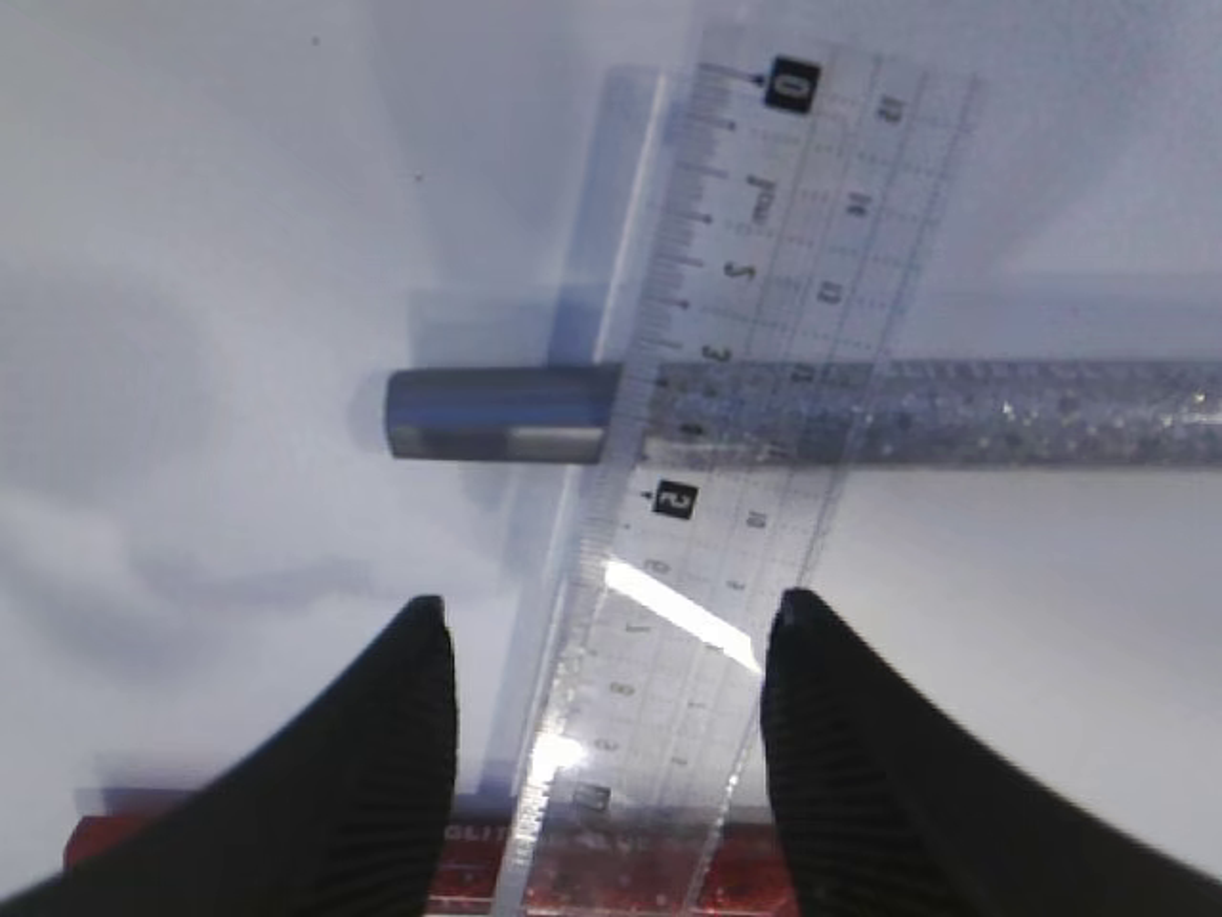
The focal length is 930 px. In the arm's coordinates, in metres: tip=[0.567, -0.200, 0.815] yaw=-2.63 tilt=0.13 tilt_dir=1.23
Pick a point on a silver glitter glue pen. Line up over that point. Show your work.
Silver glitter glue pen: at (993, 413)
Spot straight below the gripper: (607, 604)
Error right in the image ≈ 0.047 m
Error up in the image ≈ 0.026 m
Image right, in the arm's axes = (cos(yaw), sin(yaw)) = (cos(-2.63), sin(-2.63)) = (-0.872, -0.490)
Image up, in the arm's axes = (-sin(yaw), cos(yaw)) = (0.490, -0.872)
Move = error right × image right + error up × image up = 0.047 × (-0.872, -0.490) + 0.026 × (0.490, -0.872) = (-0.028, -0.046) m
Target = tip + move = (0.567, -0.200) + (-0.028, -0.046) = (0.539, -0.246) m
Distance to move = √((-0.028)² + (-0.046)²) = 0.054 m
Lined up before moving (within 0.02 m)? 0.054 ≥ 0.02, so no
